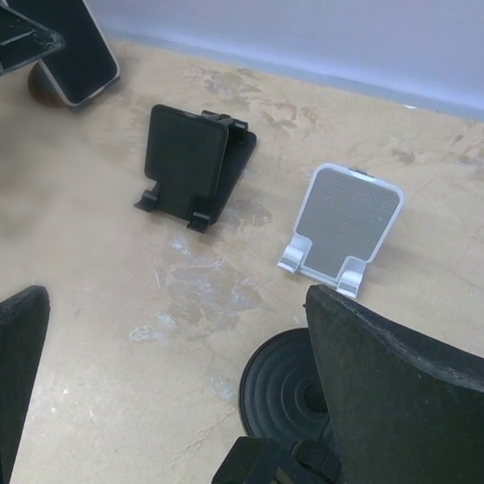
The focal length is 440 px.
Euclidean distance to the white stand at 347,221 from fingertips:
8.8 inches
